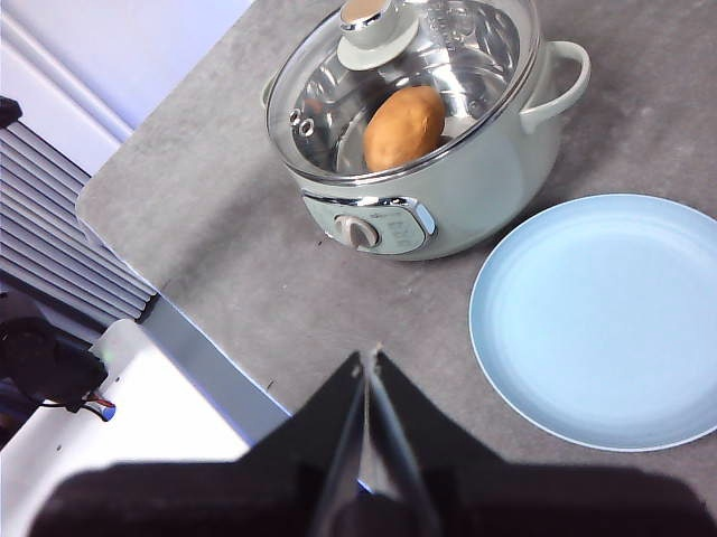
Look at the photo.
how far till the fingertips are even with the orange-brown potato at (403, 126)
Ignoring sideways offset, the orange-brown potato at (403, 126) is ahead of the fingertips along the gripper's axis by 33 centimeters.

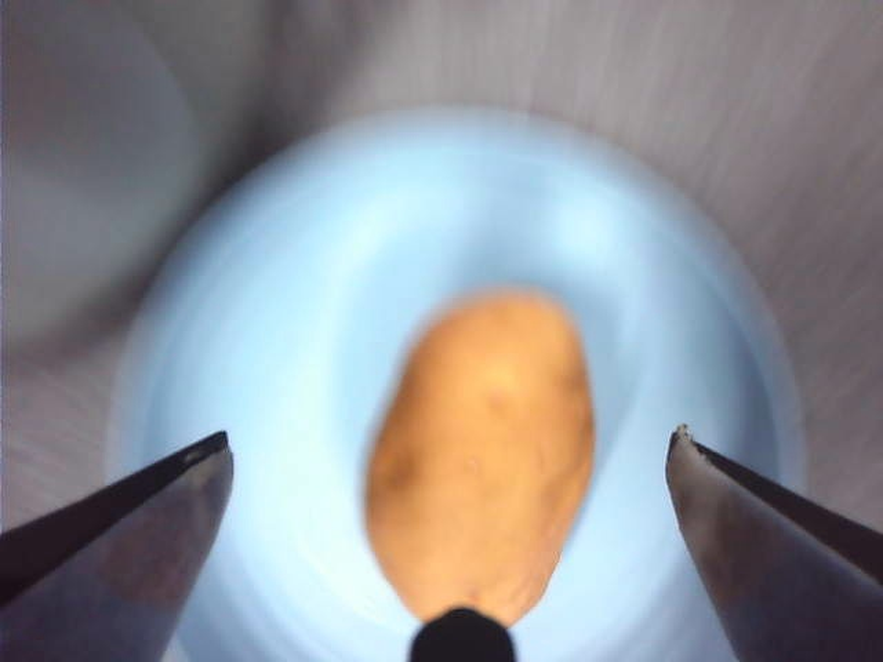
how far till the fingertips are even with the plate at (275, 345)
Ignoring sideways offset, the plate at (275, 345) is ahead of the fingertips along the gripper's axis by 9 centimeters.

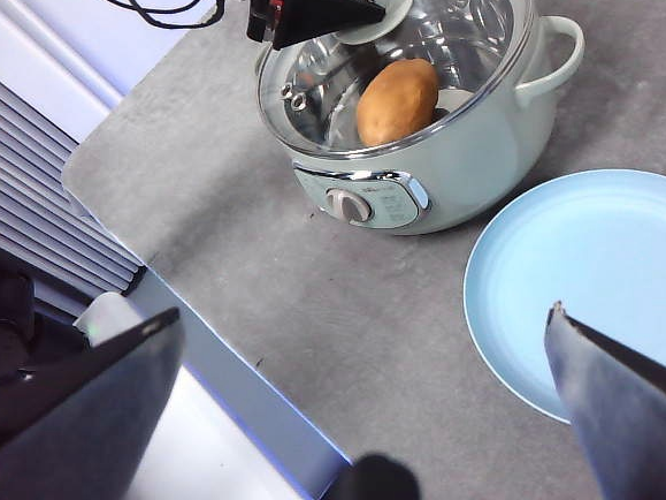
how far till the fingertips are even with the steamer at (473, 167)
Ignoring sideways offset, the steamer at (473, 167) is ahead of the fingertips along the gripper's axis by 27 centimeters.

